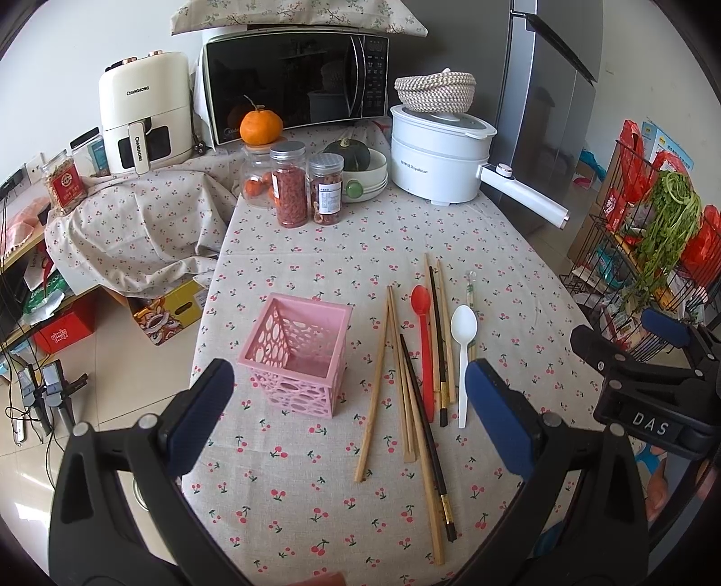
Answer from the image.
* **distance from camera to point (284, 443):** 24 centimeters
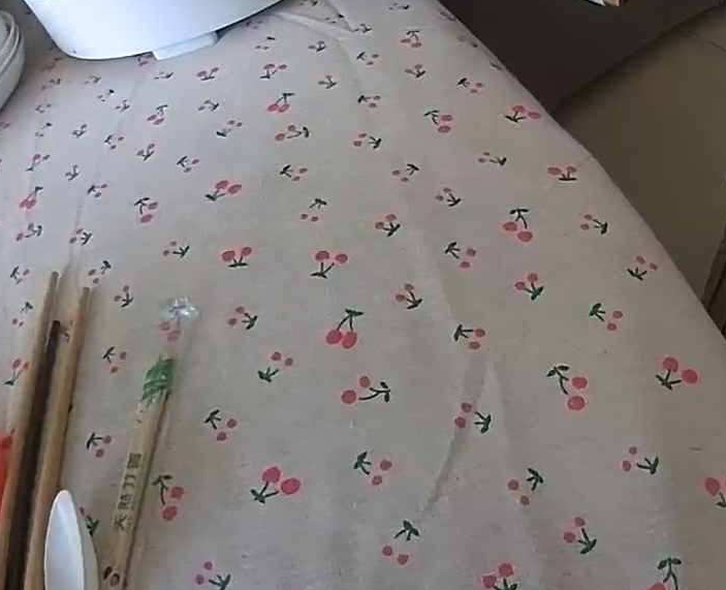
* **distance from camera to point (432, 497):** 20 centimeters
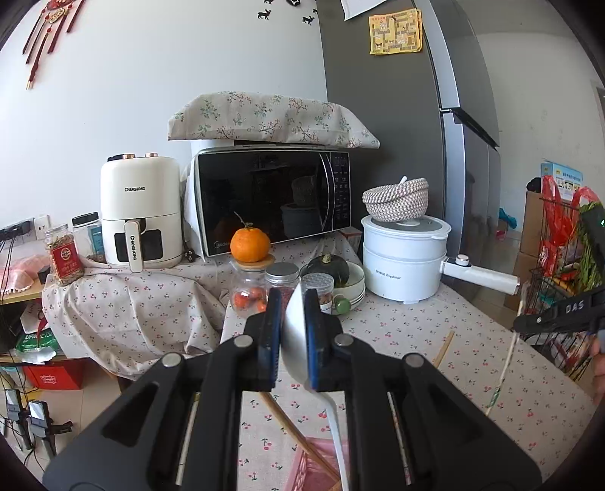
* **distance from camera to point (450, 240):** 59 centimeters
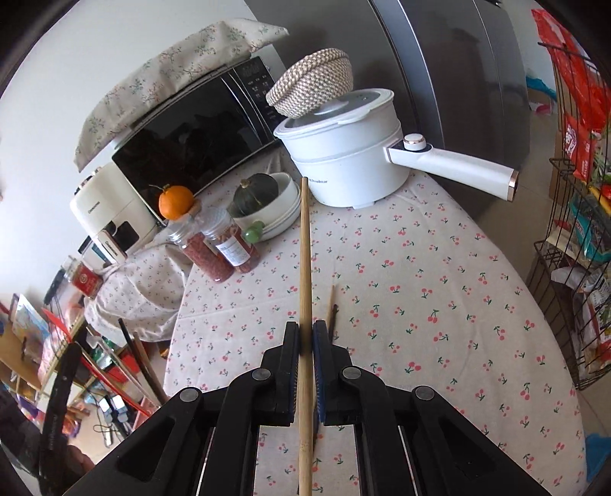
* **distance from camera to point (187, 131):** 45 centimeters
